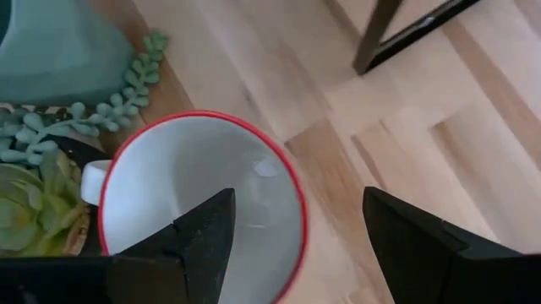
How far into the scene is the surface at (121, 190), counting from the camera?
0.114 m

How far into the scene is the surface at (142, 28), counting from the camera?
0.224 m

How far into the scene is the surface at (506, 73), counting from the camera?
0.178 m

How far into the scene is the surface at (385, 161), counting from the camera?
0.191 m

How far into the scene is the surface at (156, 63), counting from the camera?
0.214 m

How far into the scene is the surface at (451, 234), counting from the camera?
0.068 m

